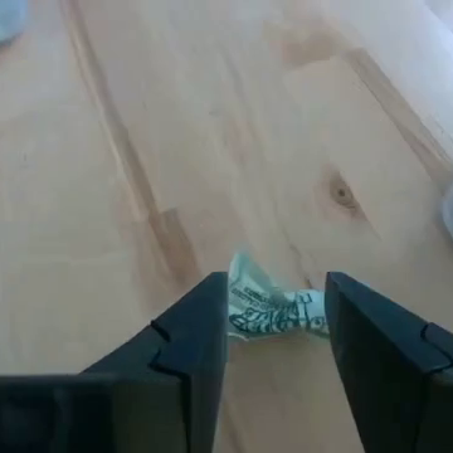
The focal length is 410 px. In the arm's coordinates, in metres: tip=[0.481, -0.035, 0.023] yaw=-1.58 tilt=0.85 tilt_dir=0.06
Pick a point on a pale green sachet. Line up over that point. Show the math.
Pale green sachet: at (272, 312)
Going straight down, the gripper lands at: (284, 316)
Offset right in the image ≈ -0.003 m
Offset up in the image ≈ 0.002 m
Image right, in the arm's axes = (cos(yaw), sin(yaw)) = (cos(-1.58), sin(-1.58)) = (-0.009, -1.000)
Image up, in the arm's axes = (-sin(yaw), cos(yaw)) = (1.000, -0.009)
Move = offset right * image right + offset up * image up = -0.003 * (-0.009, -1.000) + 0.002 * (1.000, -0.009) = (0.002, 0.003) m
Target = tip + move = (0.481, -0.035) + (0.002, 0.003) = (0.483, -0.032) m
Distance to move = sqrt(0.002^2 + 0.003^2) = 0.004 m
Lined up to begin with (within 0.02 m)? 0.004 < 0.02, so yes
